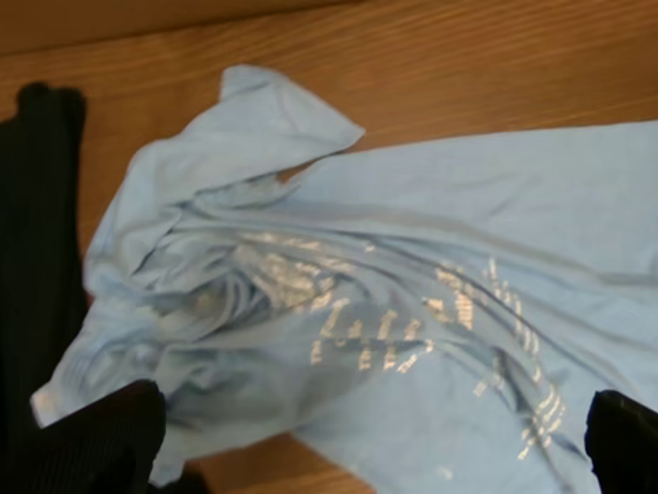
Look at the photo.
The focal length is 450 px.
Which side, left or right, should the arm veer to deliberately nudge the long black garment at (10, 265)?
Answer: left
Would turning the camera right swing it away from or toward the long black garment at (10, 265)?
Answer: away from
